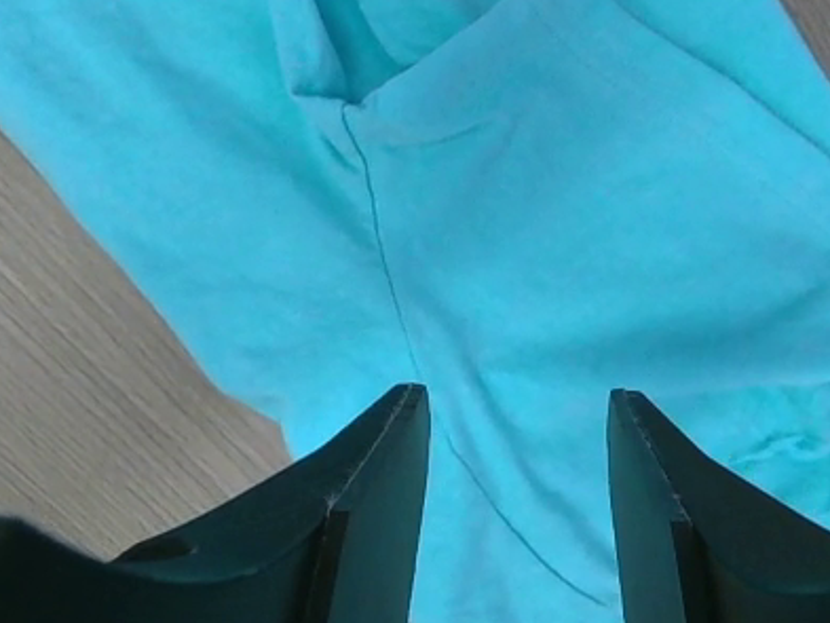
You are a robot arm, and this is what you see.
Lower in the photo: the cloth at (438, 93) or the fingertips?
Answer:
the fingertips
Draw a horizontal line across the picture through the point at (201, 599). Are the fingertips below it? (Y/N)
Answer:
N
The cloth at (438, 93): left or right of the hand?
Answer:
left
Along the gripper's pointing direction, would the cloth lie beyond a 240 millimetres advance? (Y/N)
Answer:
N
